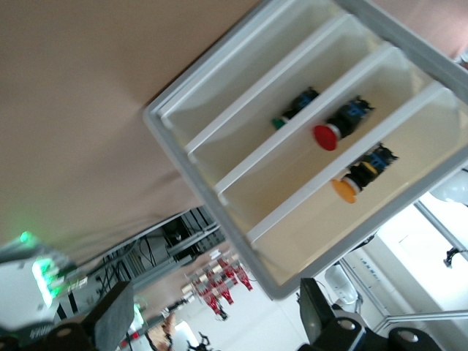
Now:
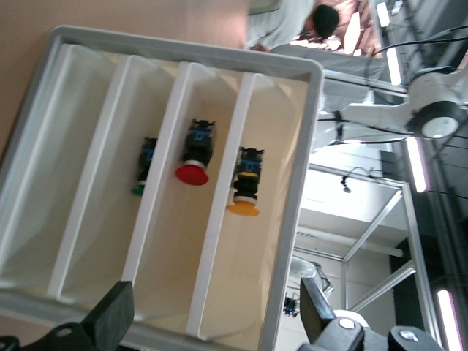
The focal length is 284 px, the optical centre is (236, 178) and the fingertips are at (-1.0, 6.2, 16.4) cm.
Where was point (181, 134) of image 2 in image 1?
[340, 101]
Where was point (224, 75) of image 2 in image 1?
[415, 74]
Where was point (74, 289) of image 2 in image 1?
[199, 156]
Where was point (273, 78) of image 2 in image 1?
[459, 101]
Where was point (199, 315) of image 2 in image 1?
[258, 234]
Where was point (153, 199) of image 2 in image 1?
[285, 137]
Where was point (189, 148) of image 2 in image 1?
[338, 116]
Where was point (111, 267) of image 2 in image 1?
[225, 161]
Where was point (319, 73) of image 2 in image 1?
out of view
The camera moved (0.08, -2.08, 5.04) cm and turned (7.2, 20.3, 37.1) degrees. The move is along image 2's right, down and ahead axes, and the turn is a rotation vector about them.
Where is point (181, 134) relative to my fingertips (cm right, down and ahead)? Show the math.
Same point in image 1: (340, 101)
Lens distortion: small
Corrected for the turn = (340, 101) rotated by (-7.2, -20.3, -37.1) degrees = (189, 125)
Parallax in y = 125 - 134 = -9 px, too small to triangulate
Depth: about 30.8 cm
Right of the camera = (x - centre x) * depth / focal length = (181 - 236) * 30.8 / 284 = -6.0 cm
Down from the camera = (y - centre y) * depth / focal length = (134 - 178) * 30.8 / 284 = -4.8 cm
Offset = (right, down, depth) - fingertips = (-6.0, -4.8, 30.8) - (-1.0, 6.2, 16.4) = (-5.0, -11.0, 14.4) cm
Would closing now pinch that exact spot? no
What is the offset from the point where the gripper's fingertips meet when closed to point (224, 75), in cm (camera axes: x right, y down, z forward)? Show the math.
Same point in image 1: (415, 74)
Lens distortion: small
Corrected for the turn = (415, 74) rotated by (-7.2, -20.3, -37.1) degrees = (226, 74)
Parallax in x = 226 - 224 = 2 px, too small to triangulate
Depth: about 29.7 cm
Right of the camera = (x - centre x) * depth / focal length = (224 - 236) * 29.7 / 284 = -1.3 cm
Down from the camera = (y - centre y) * depth / focal length = (75 - 178) * 29.7 / 284 = -10.8 cm
Offset = (right, down, depth) - fingertips = (-1.3, -10.8, 29.7) - (-1.0, 6.2, 16.4) = (-0.3, -17.0, 13.3) cm
Would closing now pinch that exact spot? no
